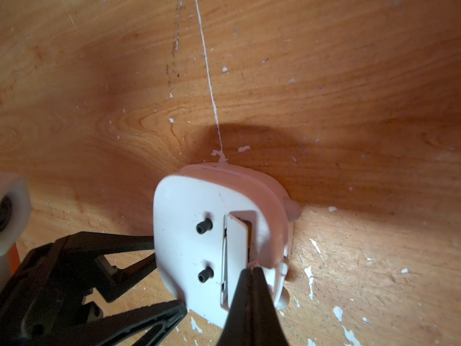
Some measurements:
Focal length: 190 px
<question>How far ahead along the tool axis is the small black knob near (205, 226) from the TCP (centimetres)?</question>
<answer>1.9 centimetres</answer>
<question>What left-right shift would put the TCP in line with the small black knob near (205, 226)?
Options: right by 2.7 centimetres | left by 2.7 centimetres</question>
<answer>left by 2.7 centimetres</answer>
